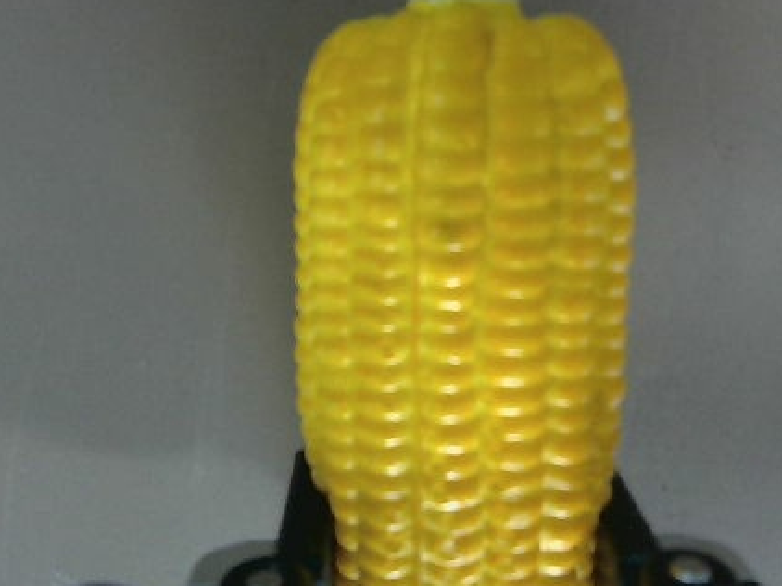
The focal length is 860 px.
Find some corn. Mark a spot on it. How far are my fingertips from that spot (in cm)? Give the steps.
Where the fingertips would meet: at (447, 498), depth ≈ 16.0 cm
Corn: at (464, 195), depth ≈ 10.8 cm
Forward = object depth - fingertip depth = 10.8 - 16.0 = -5.2 cm
Right of the fingertips ≈ -0.2 cm
Down from the fingertips ≈ -5.7 cm
Total distance = √(forward² + right² + down²) = √((-5.2)² + (-0.2)² + (-5.7)²) = 7.7 cm
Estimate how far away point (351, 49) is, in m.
0.117
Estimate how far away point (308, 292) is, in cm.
12.0
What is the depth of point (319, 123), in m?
0.116
